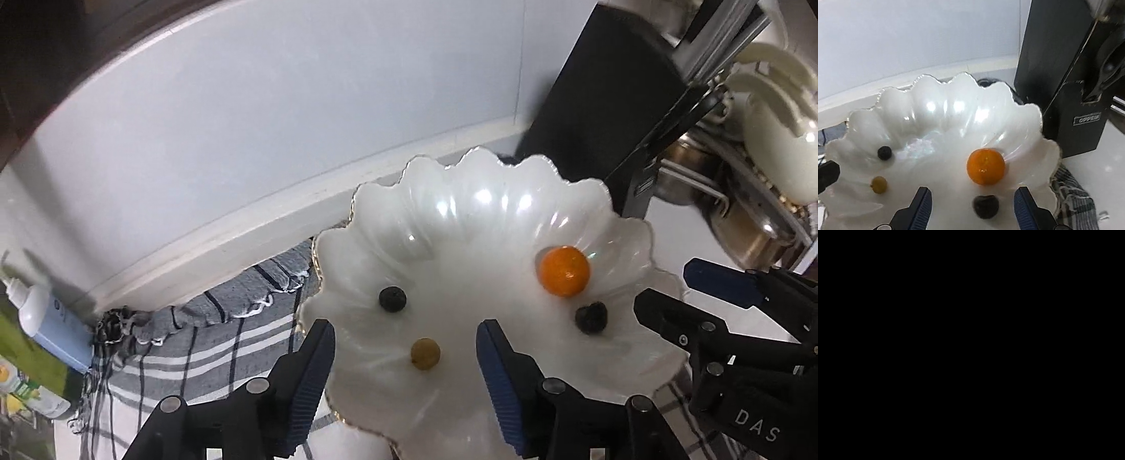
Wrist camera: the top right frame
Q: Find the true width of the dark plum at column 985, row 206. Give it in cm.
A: To grasp the dark plum at column 985, row 206, the gripper must open about 2.9 centimetres.
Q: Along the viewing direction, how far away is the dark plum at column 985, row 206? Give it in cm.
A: In this image, the depth of the dark plum at column 985, row 206 is roughly 20.4 centimetres.
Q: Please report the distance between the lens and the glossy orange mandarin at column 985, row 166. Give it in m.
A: In this image, the depth of the glossy orange mandarin at column 985, row 166 is roughly 0.220 metres.
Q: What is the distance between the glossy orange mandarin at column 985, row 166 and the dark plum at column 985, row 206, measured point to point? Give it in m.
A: distance from the glossy orange mandarin at column 985, row 166 to the dark plum at column 985, row 206 is roughly 0.045 metres
